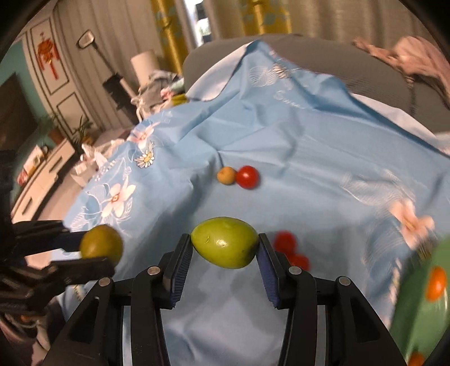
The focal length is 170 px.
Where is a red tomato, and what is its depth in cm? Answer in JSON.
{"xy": [247, 176], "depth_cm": 23.3}
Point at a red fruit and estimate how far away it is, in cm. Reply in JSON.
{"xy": [285, 243], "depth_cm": 16.9}
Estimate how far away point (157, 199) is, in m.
0.26
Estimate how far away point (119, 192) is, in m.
0.30
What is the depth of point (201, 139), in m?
0.30
